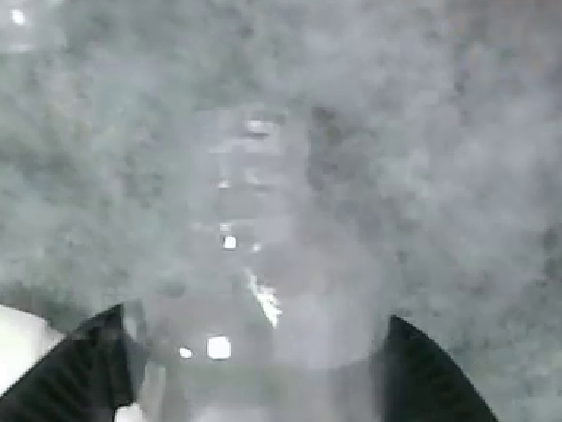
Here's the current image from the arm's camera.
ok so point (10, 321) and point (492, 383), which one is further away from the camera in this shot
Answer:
point (492, 383)
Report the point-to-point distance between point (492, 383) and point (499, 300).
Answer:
~0.021 meters
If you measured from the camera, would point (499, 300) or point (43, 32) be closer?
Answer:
point (43, 32)
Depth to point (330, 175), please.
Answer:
~0.121 meters
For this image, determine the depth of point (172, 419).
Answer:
~0.119 meters
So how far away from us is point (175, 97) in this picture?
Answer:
~0.114 meters
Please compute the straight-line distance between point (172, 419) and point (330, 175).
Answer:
~0.053 meters
